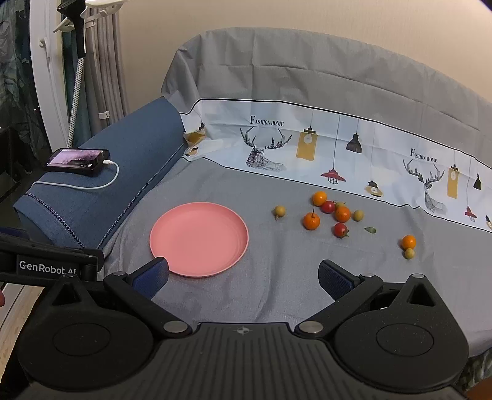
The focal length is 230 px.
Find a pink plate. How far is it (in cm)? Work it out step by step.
Pixel: (202, 239)
Endpoints: (149, 241), (248, 237)
Size in pixels = sqrt((248 - 149)^2 + (241 - 237)^2) = 99 px
True size ≈ 20.0 cm
Distance from the camera = focal length * true size / size in pixels = 230 * 20.0 / 99 = 46.5 cm
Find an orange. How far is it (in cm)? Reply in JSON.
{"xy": [409, 242], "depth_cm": 44.9}
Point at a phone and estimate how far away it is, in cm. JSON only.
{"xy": [86, 161], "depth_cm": 38.2}
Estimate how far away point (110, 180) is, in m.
0.406
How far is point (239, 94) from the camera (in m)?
0.718
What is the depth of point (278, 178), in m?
0.665
